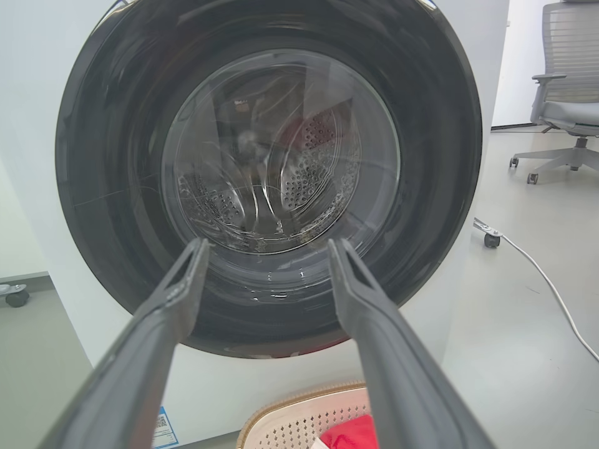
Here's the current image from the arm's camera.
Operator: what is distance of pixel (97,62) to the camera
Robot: 25.3 cm
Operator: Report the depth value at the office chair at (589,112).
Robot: 169.4 cm
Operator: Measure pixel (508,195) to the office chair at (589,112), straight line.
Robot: 57.4 cm
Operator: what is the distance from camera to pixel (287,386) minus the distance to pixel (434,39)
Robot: 18.9 cm
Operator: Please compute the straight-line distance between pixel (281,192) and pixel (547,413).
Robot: 69.6 cm
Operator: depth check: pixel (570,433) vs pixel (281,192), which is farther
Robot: pixel (570,433)
